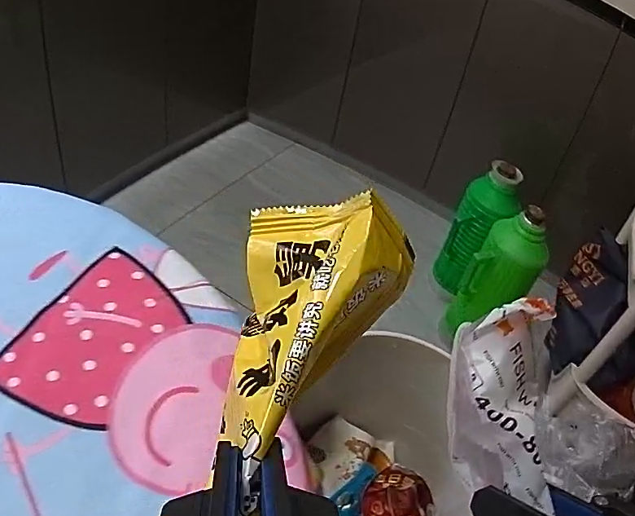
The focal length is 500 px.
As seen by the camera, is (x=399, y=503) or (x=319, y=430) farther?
(x=319, y=430)

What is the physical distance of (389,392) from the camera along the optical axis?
482 millimetres

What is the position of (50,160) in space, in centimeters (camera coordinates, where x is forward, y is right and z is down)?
(97.9, -57.6, -23.4)

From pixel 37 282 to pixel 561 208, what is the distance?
1.209m

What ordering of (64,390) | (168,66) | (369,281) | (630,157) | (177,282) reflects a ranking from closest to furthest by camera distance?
(369,281) → (64,390) → (177,282) → (630,157) → (168,66)

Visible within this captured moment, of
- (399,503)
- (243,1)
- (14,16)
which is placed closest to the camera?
(399,503)

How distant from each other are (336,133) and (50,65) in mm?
832

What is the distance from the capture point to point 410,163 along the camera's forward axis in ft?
4.498

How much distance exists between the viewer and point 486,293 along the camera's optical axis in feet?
3.093

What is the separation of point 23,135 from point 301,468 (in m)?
0.944

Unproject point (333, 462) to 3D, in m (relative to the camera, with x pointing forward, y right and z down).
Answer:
(0.470, 0.019, 0.202)

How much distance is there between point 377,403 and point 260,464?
0.410m

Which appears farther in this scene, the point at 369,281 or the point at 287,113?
the point at 287,113

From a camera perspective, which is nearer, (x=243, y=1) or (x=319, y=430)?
(x=319, y=430)

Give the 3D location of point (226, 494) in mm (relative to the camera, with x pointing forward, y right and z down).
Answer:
(90, -17, 46)

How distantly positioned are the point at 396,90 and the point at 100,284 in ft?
3.726

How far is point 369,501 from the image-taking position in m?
0.429

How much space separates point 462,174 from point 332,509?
129.6cm

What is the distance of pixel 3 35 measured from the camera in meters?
0.722

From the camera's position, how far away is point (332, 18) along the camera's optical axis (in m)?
1.244

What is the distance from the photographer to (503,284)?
908 mm

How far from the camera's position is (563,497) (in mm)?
179

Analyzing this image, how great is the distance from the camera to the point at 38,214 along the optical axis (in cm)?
33.5
